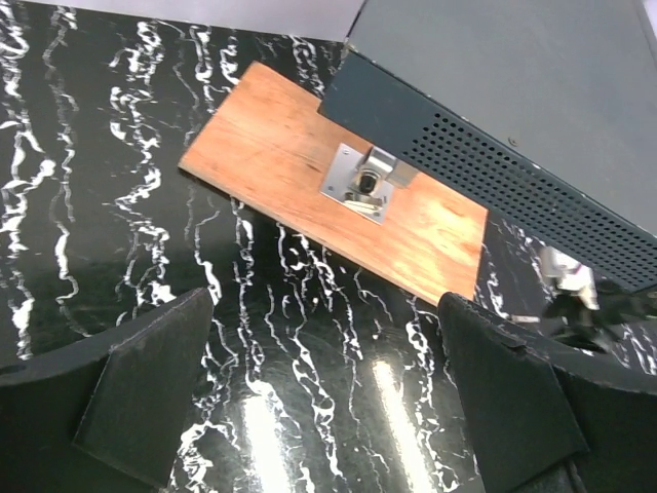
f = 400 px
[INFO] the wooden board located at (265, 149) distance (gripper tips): 42.8 centimetres
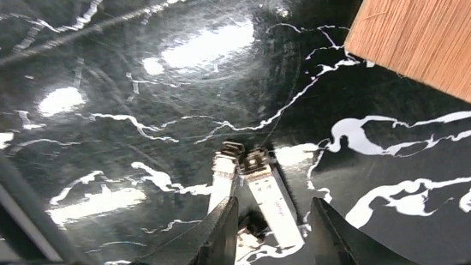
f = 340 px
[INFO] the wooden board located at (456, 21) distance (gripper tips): 9.9 centimetres
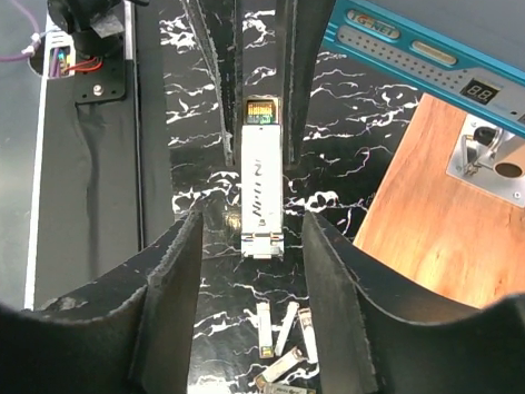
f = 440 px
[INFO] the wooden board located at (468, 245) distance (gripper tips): 43.9 centimetres
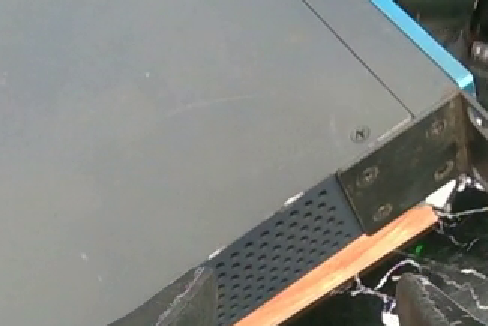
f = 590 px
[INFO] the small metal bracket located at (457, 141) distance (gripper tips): 6.6 centimetres
